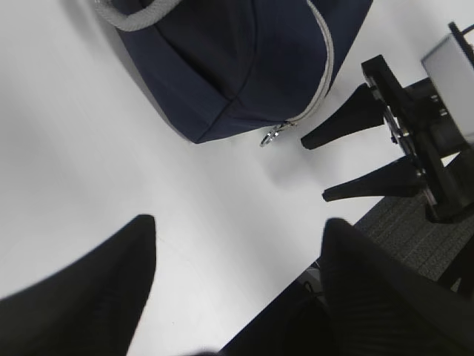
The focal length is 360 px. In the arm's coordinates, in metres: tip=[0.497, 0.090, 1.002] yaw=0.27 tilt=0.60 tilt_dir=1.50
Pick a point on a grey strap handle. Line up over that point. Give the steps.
Grey strap handle: pixel (135, 21)
Going straight down, the gripper lands at: (183, 246)
Gap right in the picture ≈ -0.046 m
Gap up in the picture ≈ 0.140 m
Picture right, in the arm's axes = (cos(yaw), sin(yaw)) = (cos(0.27), sin(0.27)) = (0.964, 0.267)
Picture up, in the arm's axes = (-sin(yaw), cos(yaw)) = (-0.267, 0.964)
Move = gap right * picture right + gap up * picture up = -0.046 * (0.964, 0.267) + 0.140 * (-0.267, 0.964) = (-0.082, 0.123) m
Goal = tip + move = (0.497, 0.090) + (-0.082, 0.123) = (0.415, 0.213) m
Distance to move = sqrt((-0.082)^2 + 0.123^2) = 0.148 m
Lined up to begin with (within 0.02 m)? 0.148 >= 0.02, so no
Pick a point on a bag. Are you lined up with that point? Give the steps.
Bag: pixel (229, 67)
Going straight down, the gripper lands at: (183, 246)
Gap right in the picture ≈ 0.010 m
Gap up in the picture ≈ 0.108 m
Picture right, in the arm's axes = (cos(yaw), sin(yaw)) = (cos(0.27), sin(0.27)) = (0.964, 0.267)
Picture up, in the arm's axes = (-sin(yaw), cos(yaw)) = (-0.267, 0.964)
Move = gap right * picture right + gap up * picture up = 0.010 * (0.964, 0.267) + 0.108 * (-0.267, 0.964) = (-0.019, 0.107) m
Goal = tip + move = (0.497, 0.090) + (-0.019, 0.107) = (0.478, 0.197) m
Distance to move = sqrt((-0.019)^2 + 0.107^2) = 0.109 m
Lined up (within 0.02 m)? 0.109 >= 0.02, so no
